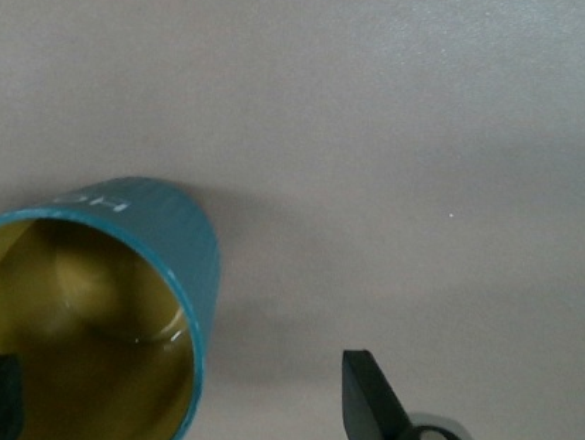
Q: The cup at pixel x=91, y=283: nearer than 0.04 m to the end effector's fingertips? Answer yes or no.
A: no
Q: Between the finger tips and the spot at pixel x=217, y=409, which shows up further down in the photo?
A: the spot at pixel x=217, y=409
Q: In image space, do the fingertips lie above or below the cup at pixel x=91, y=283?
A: below
